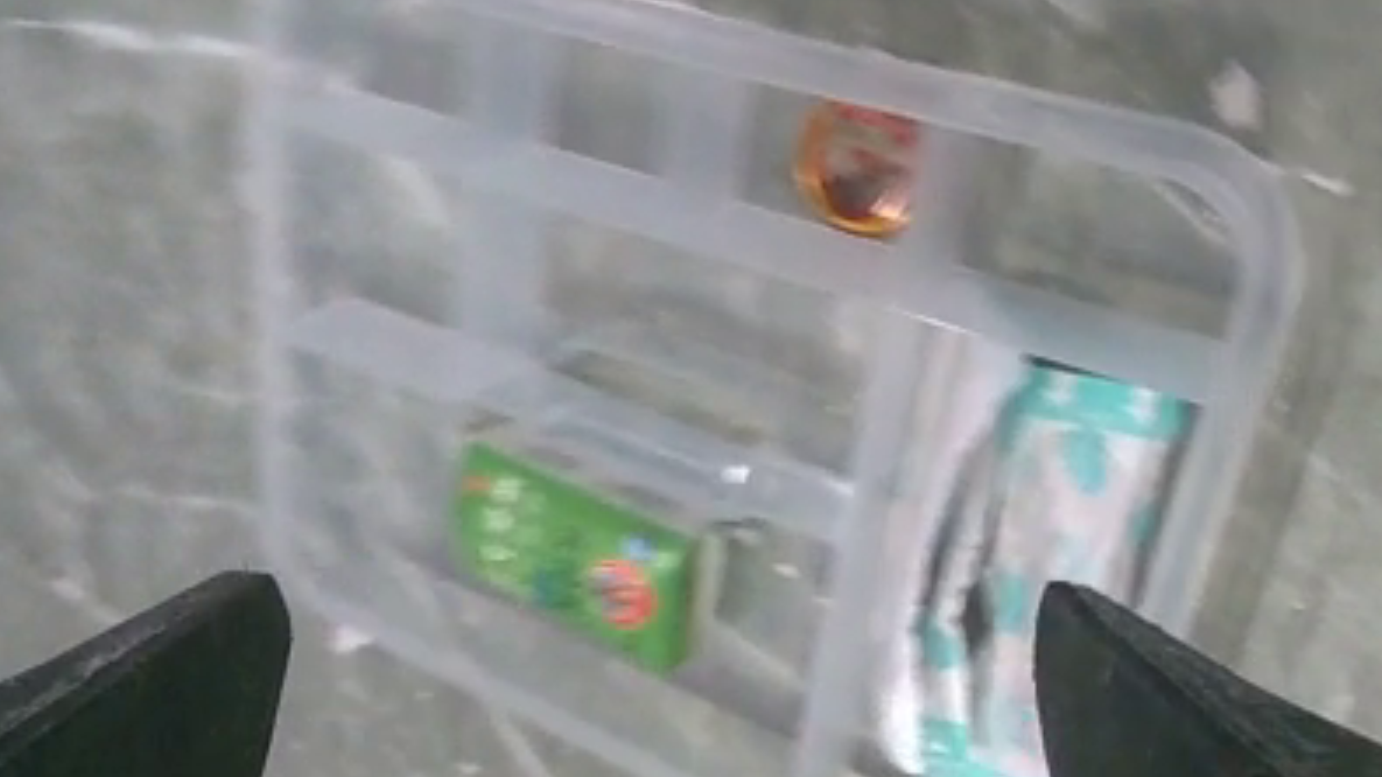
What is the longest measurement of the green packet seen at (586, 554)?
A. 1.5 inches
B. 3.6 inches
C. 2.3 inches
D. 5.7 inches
C
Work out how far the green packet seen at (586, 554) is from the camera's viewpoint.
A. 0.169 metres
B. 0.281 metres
B
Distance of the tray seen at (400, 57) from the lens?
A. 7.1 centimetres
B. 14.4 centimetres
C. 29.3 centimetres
C
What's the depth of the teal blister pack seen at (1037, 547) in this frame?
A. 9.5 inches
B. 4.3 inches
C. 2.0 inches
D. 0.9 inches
A
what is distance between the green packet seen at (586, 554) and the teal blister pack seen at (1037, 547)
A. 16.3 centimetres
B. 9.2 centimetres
B
